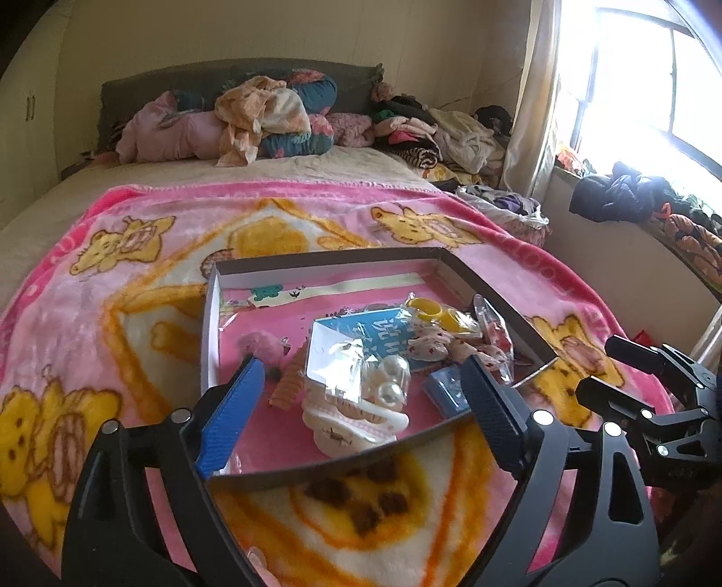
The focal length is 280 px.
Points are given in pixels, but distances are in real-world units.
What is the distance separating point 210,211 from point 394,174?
706 millimetres

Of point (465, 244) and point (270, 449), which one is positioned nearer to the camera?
point (270, 449)

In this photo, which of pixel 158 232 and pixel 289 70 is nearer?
pixel 158 232

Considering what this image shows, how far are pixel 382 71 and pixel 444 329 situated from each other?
2.14m

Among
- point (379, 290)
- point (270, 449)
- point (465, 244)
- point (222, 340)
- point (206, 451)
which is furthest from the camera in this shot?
point (465, 244)

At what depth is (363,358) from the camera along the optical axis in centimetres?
20.5

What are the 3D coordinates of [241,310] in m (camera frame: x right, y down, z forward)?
(-0.124, 0.024, 0.272)

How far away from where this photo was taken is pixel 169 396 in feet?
0.58

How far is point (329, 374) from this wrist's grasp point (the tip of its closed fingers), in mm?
54

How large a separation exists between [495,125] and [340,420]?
7.205 feet

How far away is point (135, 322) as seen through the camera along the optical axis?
22.5 cm

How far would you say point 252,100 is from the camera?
0.87m

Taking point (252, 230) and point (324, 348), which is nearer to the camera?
point (324, 348)

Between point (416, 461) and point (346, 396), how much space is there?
0.07 meters

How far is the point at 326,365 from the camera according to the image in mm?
182

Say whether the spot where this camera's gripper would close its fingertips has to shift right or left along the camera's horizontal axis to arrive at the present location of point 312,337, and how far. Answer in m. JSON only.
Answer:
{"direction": "left", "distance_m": 0.035}

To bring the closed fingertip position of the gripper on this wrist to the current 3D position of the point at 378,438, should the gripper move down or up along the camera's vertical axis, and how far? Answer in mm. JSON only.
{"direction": "down", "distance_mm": 60}

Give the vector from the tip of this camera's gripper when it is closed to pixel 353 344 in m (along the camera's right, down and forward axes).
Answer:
(-0.005, 0.010, 0.085)

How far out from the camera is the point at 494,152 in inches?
59.38

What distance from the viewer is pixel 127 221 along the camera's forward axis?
39.8 centimetres

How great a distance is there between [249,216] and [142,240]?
0.658ft

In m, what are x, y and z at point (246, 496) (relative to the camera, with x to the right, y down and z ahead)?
(-0.073, 0.134, 0.130)

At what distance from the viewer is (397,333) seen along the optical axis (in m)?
0.27

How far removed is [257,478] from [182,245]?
0.36 m

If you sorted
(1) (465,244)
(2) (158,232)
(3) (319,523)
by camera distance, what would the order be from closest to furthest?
(3) (319,523)
(2) (158,232)
(1) (465,244)

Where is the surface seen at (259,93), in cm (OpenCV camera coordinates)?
(-41.5, -79.9, 88.4)

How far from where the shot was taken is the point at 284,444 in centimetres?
16.7
